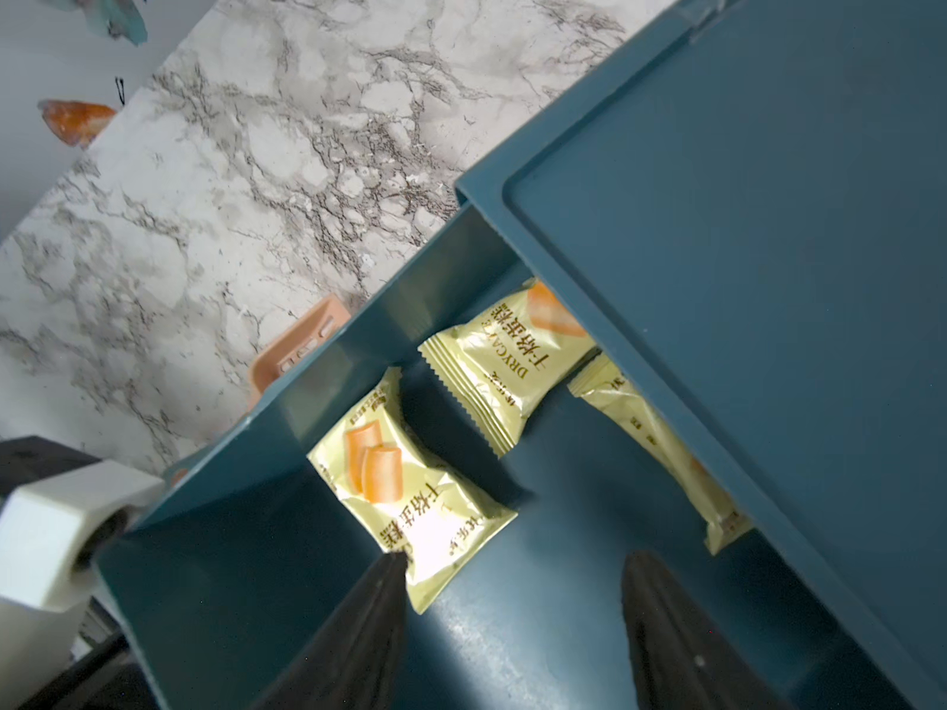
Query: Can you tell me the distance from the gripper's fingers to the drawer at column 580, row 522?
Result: Around 7.1 cm.
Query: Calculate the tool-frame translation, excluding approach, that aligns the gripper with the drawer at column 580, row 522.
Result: 2.9 cm to the right; 3.9 cm down.
